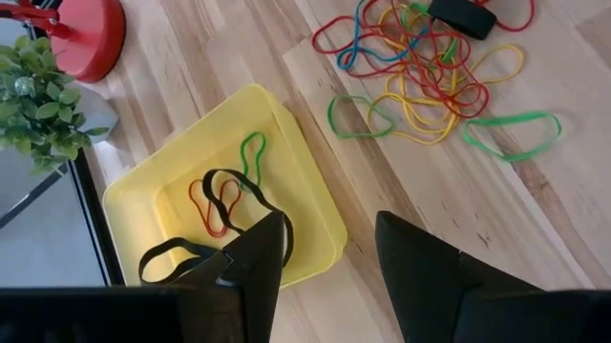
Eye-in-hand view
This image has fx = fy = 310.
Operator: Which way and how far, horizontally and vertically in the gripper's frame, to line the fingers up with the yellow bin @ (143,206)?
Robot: It's 9.2 in left and 5.1 in down.
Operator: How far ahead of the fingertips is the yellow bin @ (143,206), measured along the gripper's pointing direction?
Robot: 11.0 in forward.
